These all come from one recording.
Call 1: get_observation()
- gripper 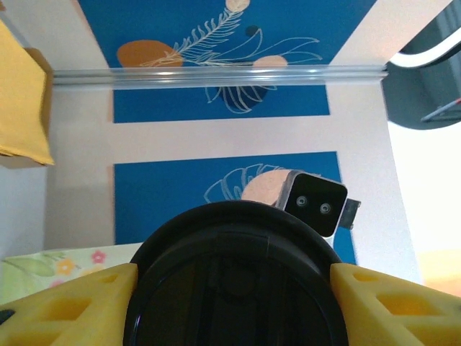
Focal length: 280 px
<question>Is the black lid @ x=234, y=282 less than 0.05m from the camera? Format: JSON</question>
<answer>{"value": false}</answer>
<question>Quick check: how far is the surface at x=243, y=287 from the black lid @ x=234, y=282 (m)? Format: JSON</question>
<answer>{"value_m": 0.003}</answer>
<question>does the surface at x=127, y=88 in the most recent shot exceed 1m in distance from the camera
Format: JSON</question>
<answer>{"value": false}</answer>
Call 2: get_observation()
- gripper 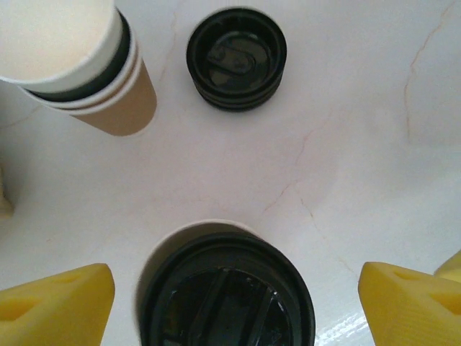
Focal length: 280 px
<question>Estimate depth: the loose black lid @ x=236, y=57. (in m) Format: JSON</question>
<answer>{"value_m": 0.267}</answer>
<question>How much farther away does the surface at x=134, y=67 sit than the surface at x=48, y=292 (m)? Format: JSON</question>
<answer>{"value_m": 0.129}</answer>
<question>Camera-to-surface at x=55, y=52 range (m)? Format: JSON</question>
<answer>{"value_m": 0.161}</answer>
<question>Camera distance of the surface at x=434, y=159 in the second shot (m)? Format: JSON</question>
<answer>{"value_m": 0.273}</answer>
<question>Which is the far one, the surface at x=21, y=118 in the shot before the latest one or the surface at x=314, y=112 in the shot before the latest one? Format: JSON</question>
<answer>{"value": "surface at x=314, y=112 in the shot before the latest one"}</answer>
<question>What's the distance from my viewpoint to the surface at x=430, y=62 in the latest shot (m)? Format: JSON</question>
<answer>{"value_m": 0.294}</answer>
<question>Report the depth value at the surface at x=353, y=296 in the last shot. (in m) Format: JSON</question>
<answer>{"value_m": 0.250}</answer>
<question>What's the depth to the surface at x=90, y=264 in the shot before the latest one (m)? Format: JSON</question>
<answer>{"value_m": 0.468}</answer>
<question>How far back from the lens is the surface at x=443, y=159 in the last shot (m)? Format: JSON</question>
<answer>{"value_m": 0.273}</answer>
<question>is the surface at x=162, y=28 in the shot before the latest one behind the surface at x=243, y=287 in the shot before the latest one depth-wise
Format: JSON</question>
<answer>{"value": true}</answer>
